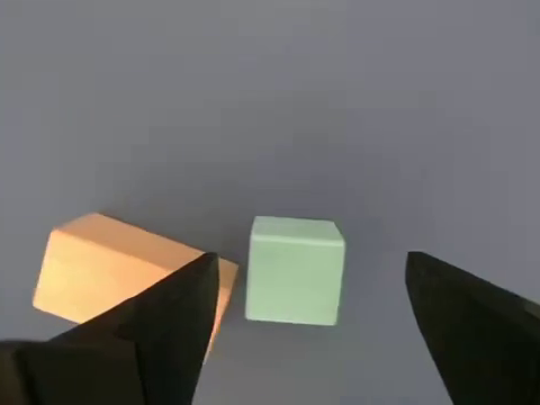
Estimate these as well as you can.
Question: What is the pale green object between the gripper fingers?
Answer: It is a plain, pale green block shaped like a cube.

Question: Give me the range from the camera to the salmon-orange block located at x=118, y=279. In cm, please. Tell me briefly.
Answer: Roughly 11.7 cm.

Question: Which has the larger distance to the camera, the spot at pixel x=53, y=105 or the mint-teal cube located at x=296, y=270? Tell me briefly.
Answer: Farther: the spot at pixel x=53, y=105

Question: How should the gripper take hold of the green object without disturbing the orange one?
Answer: Close gently on opposite sides, keeping the left finger clear of the orange one

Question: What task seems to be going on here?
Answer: Picking up or placing a block

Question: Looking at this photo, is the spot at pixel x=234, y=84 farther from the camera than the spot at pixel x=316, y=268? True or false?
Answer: true

